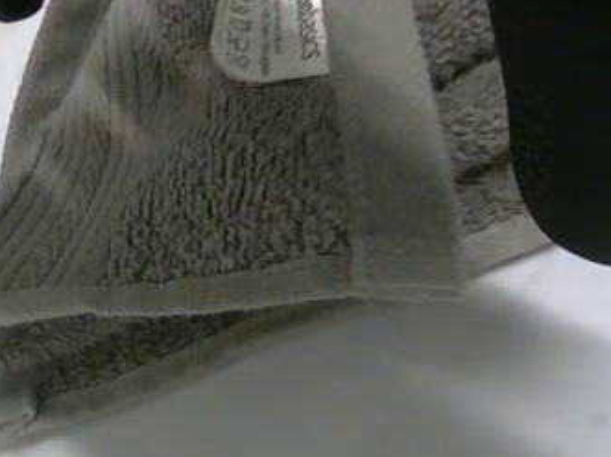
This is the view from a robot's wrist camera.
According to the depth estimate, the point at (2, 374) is 0.182 m from the camera.
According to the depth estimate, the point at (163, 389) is 0.173 m from the camera.
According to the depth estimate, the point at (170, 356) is 0.176 m from the camera.
